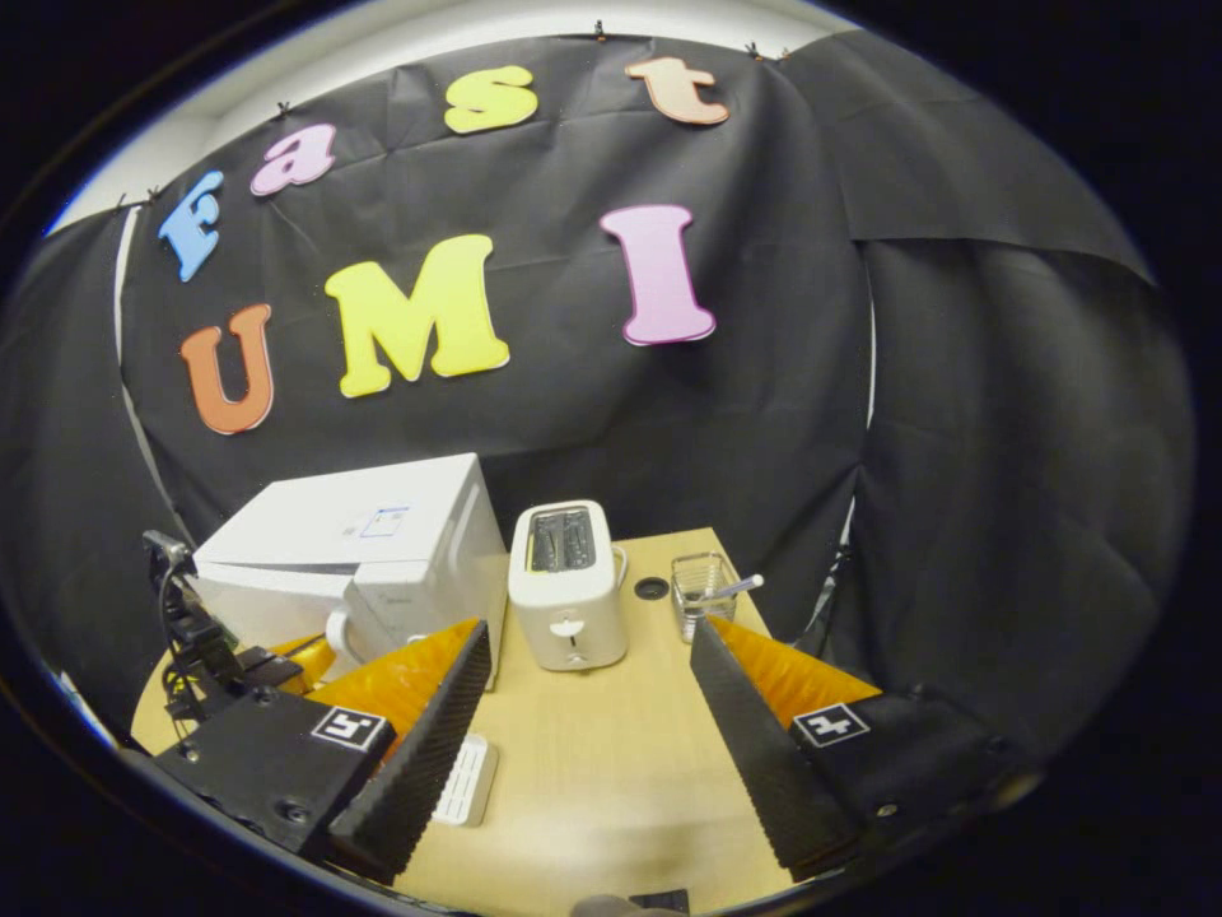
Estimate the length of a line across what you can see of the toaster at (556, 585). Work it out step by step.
Real size ≈ 12.5 cm
Edges: (508, 586), (619, 585)
Size in pixels = √((619 - 508)² + (586 - 585)²) = 111 px
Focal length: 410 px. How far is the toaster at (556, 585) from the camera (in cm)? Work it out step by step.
Depth = focal length × real size / size in pixels = 410 × 12.5 / 111 = 46.2 cm
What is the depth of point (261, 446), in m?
0.744
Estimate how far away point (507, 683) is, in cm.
46.6
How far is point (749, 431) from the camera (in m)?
0.795
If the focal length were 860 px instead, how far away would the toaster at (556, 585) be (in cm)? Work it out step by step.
Depth = focal length × real size / size in pixels = 860 × 12.5 / 111 = 96.8 cm
